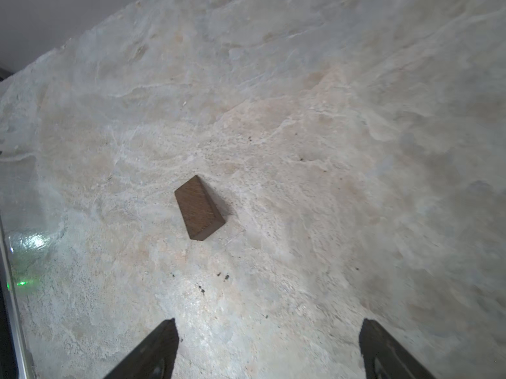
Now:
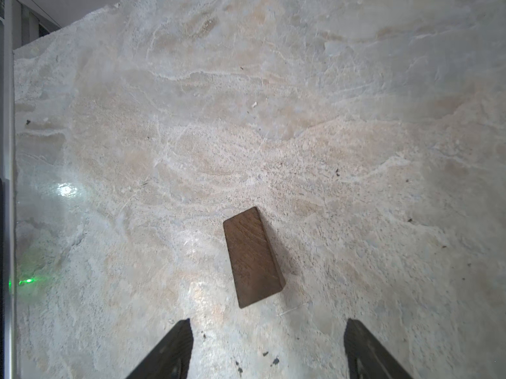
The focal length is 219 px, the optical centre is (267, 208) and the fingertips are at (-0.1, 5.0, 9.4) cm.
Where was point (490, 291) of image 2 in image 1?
[355, 192]
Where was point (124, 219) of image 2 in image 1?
[97, 208]
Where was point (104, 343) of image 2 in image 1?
[96, 304]
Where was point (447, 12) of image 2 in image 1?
[306, 17]
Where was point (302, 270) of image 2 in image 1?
[235, 210]
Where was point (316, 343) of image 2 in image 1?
[252, 257]
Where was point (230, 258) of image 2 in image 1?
[182, 214]
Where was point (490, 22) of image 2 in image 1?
[333, 20]
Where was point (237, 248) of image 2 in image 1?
[185, 204]
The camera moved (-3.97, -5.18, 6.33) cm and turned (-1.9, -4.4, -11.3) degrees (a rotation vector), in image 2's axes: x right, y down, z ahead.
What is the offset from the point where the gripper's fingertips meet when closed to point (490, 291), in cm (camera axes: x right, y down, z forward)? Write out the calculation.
In image 1: (355, 192)
Lens distortion: small
Without the rotation = (355, 192) rotated by (1.9, 4.4, 11.3) degrees = (378, 204)
Shift in x = 378 − 490 = -112 px
Pixels from centre = 378 − 267 = 111 px
Depth = (focal length × move right − pixels from centre × move ahead) / shift = (219 × (-3.97) − 111 × 6.33) / (-112) = (-869.43 − 702.63) / (-112) = -1572.06 / (-112) = 14.0 cm
Right of the camera ≈ 14.3 cm
Down from the camera ≈ 4.9 cm
Offset = (right, down, depth) − fingertips = (14.3, 4.9, 14.0) − (-0.1, 5.0, 9.4) = (14.4, -0.1, 4.6) cm
Between the fingers? no
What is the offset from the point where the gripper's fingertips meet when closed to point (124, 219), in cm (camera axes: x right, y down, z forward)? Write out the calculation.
In image 1: (97, 208)
Lens distortion: small
Without the rotation = (97, 208) rotated by (1.9, 4.4, 11.3) degrees = (126, 171)
Shift in y = 171 − 219 = -48 px
Pixels from centre = 171 − 208 = -37 px
Depth = (focal length × move down − pixels from centre × move ahead) / shift = (219 × (-5.18) − (-37) × 6.33) / (-48) = (-1134.42 − (-234.21)) / (-48) = -900.21 / (-48) = 18.8 cm
Right of the camera = (x − centre x) × depth / focal length = (124 − 267) × 18.8 / 219 = -12.3 cm
Down from the camera = (y − centre y) × depth / focal length = (219 − 208) × 18.8 / 219 = 0.9 cm
Offset = (right, down, depth) − fingertips = (-12.3, 0.9, 18.8) − (-0.1, 5.0, 9.4) = (-12.2, -4.1, 9.4) cm
Between the fingers? no
